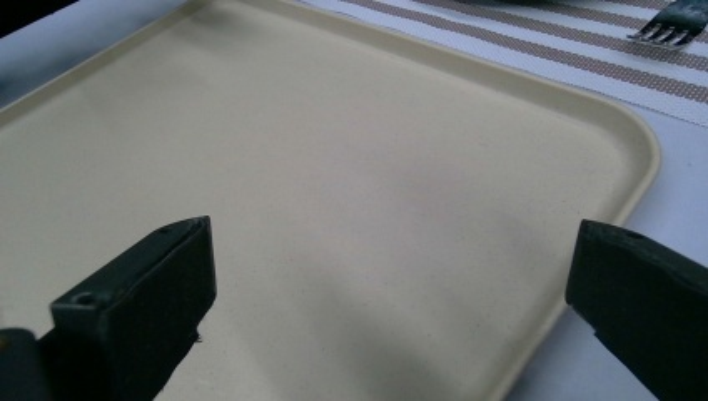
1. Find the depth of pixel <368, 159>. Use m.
0.183m
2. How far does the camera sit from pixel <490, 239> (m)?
0.144m
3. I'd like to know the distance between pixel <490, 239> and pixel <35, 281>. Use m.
0.223m
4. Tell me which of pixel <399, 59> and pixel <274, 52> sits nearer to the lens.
pixel <399, 59>
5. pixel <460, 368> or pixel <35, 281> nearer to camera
pixel <460, 368>
